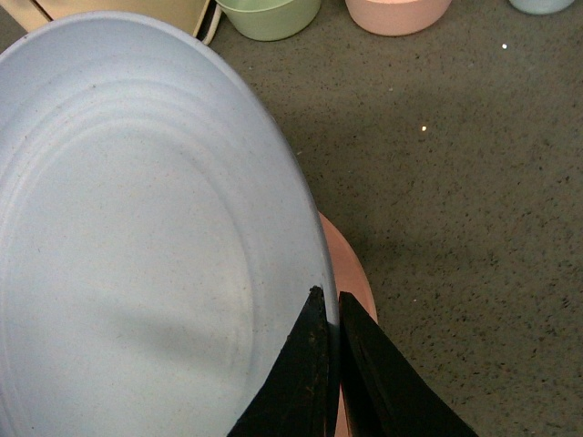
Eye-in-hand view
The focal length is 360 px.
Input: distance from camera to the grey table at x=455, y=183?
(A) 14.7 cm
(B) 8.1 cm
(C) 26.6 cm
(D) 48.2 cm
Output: (C)
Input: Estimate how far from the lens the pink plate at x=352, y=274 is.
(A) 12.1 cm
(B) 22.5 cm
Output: (B)
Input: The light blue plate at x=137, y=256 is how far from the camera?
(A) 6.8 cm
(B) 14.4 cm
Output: (B)
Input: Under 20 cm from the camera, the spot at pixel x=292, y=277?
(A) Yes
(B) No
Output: (A)
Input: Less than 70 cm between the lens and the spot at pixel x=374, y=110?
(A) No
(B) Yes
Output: (B)
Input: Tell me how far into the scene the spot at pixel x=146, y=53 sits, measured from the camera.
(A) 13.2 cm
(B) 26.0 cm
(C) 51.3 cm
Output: (A)
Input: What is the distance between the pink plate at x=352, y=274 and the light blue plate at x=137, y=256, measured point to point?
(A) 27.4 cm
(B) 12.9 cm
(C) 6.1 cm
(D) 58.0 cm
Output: (B)
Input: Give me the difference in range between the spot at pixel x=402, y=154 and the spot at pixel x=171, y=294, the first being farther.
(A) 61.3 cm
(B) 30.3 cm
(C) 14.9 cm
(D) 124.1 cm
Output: (C)
